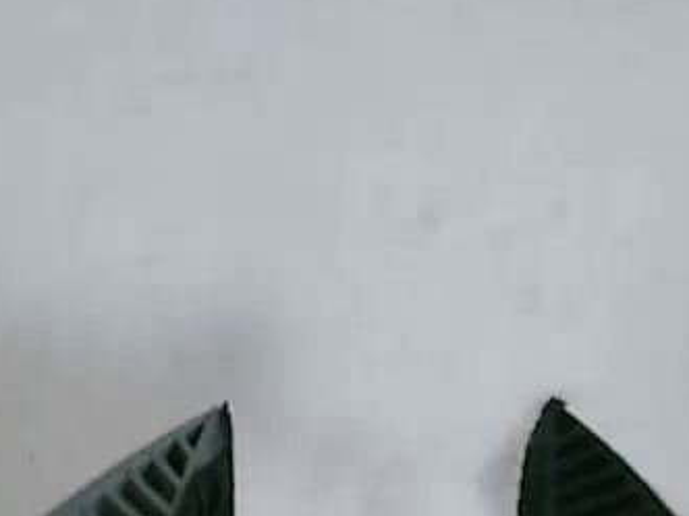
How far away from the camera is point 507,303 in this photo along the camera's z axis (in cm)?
21.1

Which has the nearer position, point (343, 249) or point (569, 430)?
point (569, 430)

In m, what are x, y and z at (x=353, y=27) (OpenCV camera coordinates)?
(0.002, -0.060, 0.243)

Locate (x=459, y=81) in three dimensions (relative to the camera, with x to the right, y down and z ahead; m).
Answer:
(0.029, -0.045, 0.239)

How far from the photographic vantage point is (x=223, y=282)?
0.203 metres

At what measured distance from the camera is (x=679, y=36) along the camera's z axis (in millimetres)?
257

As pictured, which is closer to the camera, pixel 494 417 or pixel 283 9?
pixel 494 417

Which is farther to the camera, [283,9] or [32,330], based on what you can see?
[283,9]

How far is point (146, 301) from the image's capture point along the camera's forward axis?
0.198 m

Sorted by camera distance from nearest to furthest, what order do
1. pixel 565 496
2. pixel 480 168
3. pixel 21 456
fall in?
pixel 565 496 < pixel 21 456 < pixel 480 168

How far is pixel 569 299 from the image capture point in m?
0.214

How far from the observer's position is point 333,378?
196 mm

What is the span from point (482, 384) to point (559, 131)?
0.072 metres

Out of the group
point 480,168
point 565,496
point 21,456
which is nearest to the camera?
point 565,496

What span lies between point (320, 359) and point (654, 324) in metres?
0.076

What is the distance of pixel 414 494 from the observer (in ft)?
0.614

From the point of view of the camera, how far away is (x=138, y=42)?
23.1 cm

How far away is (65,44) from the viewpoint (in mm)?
228

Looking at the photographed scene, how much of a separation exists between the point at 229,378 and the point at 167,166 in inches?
2.13

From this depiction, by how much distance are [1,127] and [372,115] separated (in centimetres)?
8.9

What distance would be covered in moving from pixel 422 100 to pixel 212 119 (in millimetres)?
53

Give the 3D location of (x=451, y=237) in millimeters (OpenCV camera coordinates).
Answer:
(24, -5, 217)

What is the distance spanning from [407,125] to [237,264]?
0.057 meters
